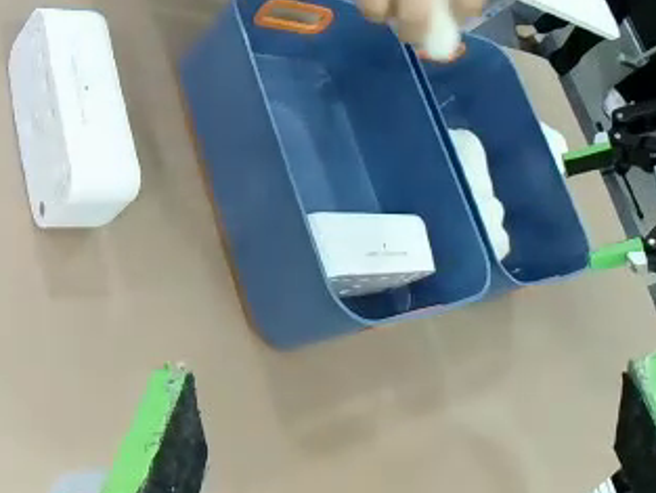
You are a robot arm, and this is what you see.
<question>How far would I have to move to get from the surface at (265, 460) to the surface at (562, 200) in a straight line?
1: 27.9 cm
2: 45.4 cm
3: 17.2 cm
4: 73.8 cm</question>
<answer>2</answer>
<question>what depth is the surface at (562, 200) at
1: 54.1 cm
2: 117.8 cm
3: 79.8 cm</question>
<answer>3</answer>
<question>Depth to the surface at (210, 221), please.
1: 56.9 cm
2: 119.7 cm</question>
<answer>1</answer>
<question>Okay, how far behind the surface at (265, 460) does the surface at (522, 485) sit?
1: 32.4 cm
2: 58.8 cm
3: 17.8 cm</question>
<answer>3</answer>
<question>Does the surface at (89, 34) fall at a range of less than 90 cm from the camera?
1: Yes
2: No</question>
<answer>1</answer>
<question>Judging from the image, how far is the surface at (89, 34) from the surface at (210, 221)?
1: 17.1 cm
2: 30.9 cm</question>
<answer>1</answer>
<question>How much distance separates the camera from the surface at (470, 443)?
1: 42.1 cm
2: 108.3 cm
3: 67.6 cm
4: 26.3 cm</question>
<answer>3</answer>
<question>Would the surface at (330, 91) be more than 100 cm from the camera in this shot?
1: Yes
2: No</question>
<answer>2</answer>
